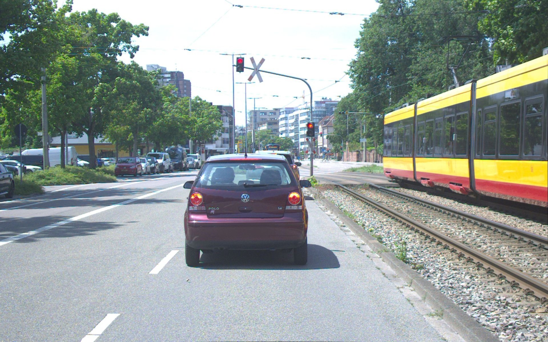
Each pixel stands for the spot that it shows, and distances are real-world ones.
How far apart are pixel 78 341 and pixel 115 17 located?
63.6 meters

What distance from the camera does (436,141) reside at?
113ft

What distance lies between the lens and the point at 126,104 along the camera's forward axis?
6987 centimetres

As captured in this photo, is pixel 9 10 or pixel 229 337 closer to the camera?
pixel 229 337

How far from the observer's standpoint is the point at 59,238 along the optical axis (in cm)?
1700

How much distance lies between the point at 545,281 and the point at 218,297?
4.31 metres

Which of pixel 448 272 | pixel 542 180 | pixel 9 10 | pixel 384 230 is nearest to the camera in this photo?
pixel 448 272

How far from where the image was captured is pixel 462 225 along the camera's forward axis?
20.6 m

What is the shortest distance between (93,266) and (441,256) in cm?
504

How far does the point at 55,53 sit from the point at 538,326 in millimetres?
36176

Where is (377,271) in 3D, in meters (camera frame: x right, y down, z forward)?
(1.33, 1.30, 12.33)

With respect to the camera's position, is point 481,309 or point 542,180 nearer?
point 481,309

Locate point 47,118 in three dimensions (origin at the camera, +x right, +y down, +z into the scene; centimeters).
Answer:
(-1605, -347, 6991)

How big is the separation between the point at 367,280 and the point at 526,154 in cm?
1081

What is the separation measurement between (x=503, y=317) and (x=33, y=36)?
35.0 meters

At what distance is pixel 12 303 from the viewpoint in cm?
962

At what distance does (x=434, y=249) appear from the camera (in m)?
15.4

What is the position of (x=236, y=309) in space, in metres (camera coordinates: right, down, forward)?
(-0.33, 1.33, 9.24)

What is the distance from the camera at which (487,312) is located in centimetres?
898

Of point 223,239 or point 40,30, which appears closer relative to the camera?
point 223,239

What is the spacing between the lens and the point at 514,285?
11.5 m

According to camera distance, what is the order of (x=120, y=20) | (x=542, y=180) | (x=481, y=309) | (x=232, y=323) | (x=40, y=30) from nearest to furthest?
(x=232, y=323), (x=481, y=309), (x=542, y=180), (x=40, y=30), (x=120, y=20)

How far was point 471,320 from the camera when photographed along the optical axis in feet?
27.4
